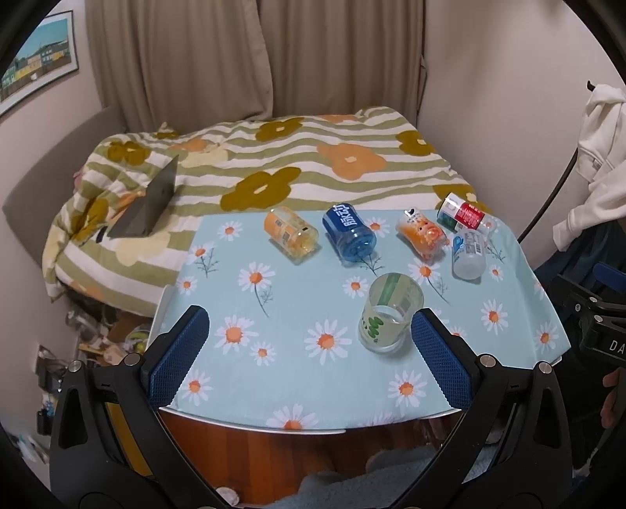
Question: At which pixel can you see the table, and how far away, in cm?
Answer: column 509, row 251, 38.7 centimetres

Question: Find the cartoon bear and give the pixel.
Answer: I don't see the cartoon bear anywhere in the frame.

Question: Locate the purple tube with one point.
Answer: I don't see a purple tube.

